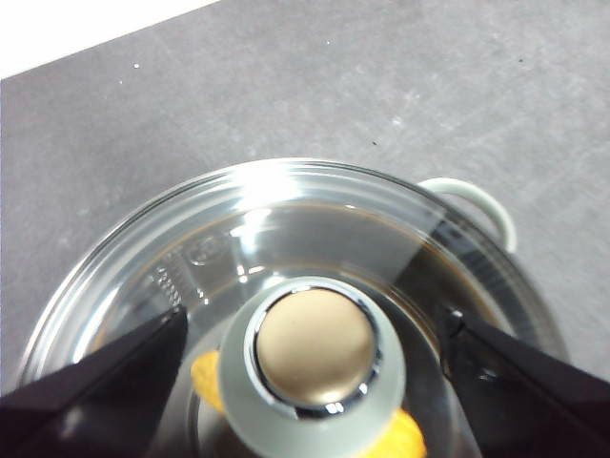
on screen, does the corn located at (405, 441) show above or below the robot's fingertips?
below
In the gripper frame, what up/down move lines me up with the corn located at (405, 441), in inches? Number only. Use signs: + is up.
-4.4
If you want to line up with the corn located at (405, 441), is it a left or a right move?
right
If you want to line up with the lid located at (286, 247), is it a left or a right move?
left
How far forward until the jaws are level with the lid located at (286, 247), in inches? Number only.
5.2
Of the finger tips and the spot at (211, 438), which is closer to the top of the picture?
the finger tips
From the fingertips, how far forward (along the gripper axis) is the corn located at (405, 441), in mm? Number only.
60
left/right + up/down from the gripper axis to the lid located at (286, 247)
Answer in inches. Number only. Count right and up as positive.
(-0.6, -1.3)
